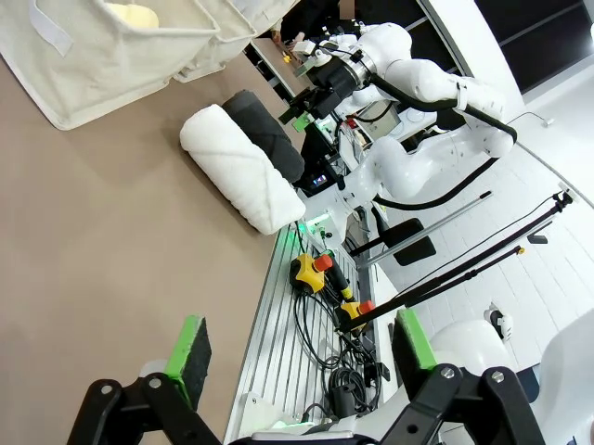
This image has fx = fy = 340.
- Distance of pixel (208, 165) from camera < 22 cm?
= No.
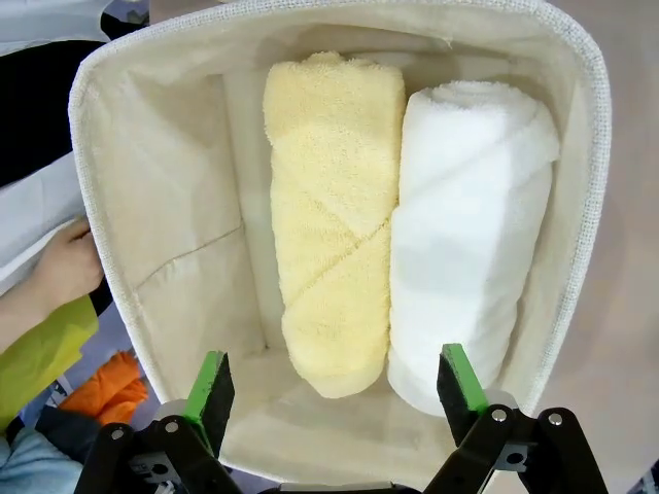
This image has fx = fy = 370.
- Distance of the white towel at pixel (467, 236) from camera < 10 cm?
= No.
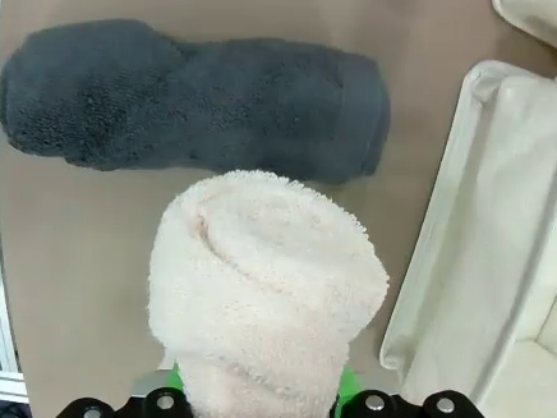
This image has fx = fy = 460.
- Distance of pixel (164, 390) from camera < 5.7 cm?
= No.
